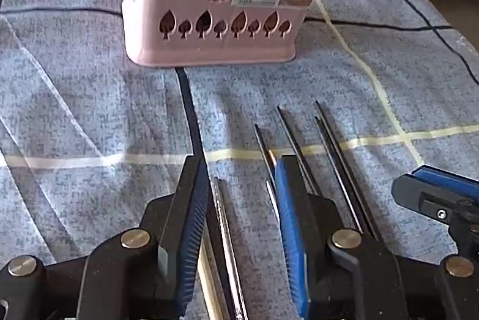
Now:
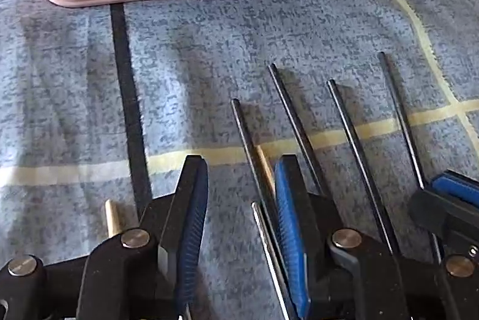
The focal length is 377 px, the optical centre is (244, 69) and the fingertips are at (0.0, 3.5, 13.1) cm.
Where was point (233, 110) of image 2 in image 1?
[254, 130]
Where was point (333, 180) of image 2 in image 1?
[315, 173]
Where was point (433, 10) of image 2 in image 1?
[391, 74]
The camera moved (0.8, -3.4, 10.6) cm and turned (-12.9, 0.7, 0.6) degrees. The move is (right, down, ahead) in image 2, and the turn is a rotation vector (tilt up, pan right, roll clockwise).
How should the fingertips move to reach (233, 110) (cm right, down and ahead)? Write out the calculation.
In image 1: (254, 130)
Lens distortion: small
Without the rotation = (254, 130) rotated by (12.9, -0.7, -0.6) degrees = (249, 44)
Disparity in y = 44 - 110 = -66 px
Pixels from centre = 44 - 69 = -25 px
Depth = (focal length × move down - pixels from centre × move ahead) / disparity = (377 × (-3.4) - (-25) × 10.6) / (-66) = (-1281.8 - (-265)) / (-66) = -1016.8 / (-66) = 15.4 cm
Right of the camera = (x - centre x) × depth / focal length = (233 - 244) × 15.4 / 377 = -0.4 cm
Down from the camera = (y - centre y) × depth / focal length = (110 - 69) × 15.4 / 377 = 1.7 cm
From the fingertips = (right, down, depth) - fingertips = (-0.4, 1.7, 15.4) - (0.0, 3.5, 13.1) = (-0.4, -1.8, 2.3) cm
Between the fingers? no
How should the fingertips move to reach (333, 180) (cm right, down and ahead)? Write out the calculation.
In image 1: (315, 173)
Lens distortion: small
Without the rotation = (315, 173) rotated by (12.9, -0.7, -0.6) degrees = (308, 85)
Disparity in y = 85 - 180 = -95 px
Pixels from centre = 85 - 69 = 16 px
Depth = (focal length × move down - pixels from centre × move ahead) / disparity = (377 × (-3.4) - 16 × 10.6) / (-95) = (-1281.8 - 169.6) / (-95) = -1451.4 / (-95) = 15.3 cm
Right of the camera ≈ 3.8 cm
Down from the camera ≈ 4.7 cm
From the fingertips = (right, down, depth) - fingertips = (3.8, 4.7, 15.3) - (0.0, 3.5, 13.1) = (3.8, 1.2, 2.2) cm
Between the fingers? no
